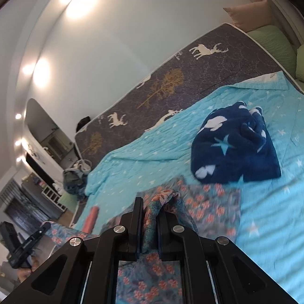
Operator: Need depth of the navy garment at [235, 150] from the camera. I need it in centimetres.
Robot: 25.1
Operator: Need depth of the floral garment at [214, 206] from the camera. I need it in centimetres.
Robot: 24.8
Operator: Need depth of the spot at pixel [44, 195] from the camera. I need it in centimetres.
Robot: 338.8
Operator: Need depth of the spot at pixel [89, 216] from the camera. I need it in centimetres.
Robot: 69.9
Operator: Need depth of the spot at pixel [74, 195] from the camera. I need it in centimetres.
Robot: 129.3
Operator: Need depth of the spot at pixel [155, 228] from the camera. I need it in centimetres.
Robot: 8.5
